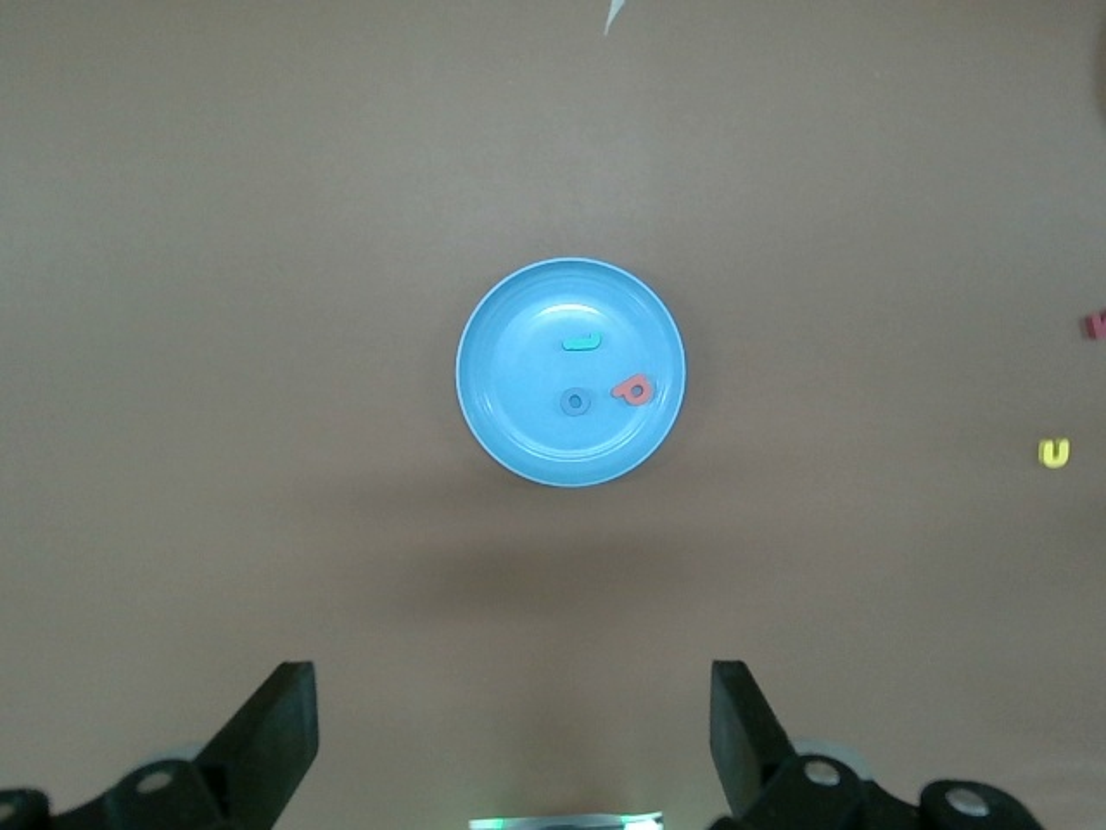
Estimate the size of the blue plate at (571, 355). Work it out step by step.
Physical size ≈ 19.8 cm
Edge pixels: (571, 258), (571, 486)
Size in pixels = 486 − 258 = 228 px
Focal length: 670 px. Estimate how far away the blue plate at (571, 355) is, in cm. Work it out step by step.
Depth = focal length × physical size / size in pixels = 670 × 19.8 / 228 = 58.2 cm
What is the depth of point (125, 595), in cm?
62.5
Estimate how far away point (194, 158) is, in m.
0.56
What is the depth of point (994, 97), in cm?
56.6
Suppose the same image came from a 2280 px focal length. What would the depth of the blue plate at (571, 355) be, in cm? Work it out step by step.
Depth = focal length × physical size / size in pixels = 2280 × 19.8 / 228 = 198.0 cm
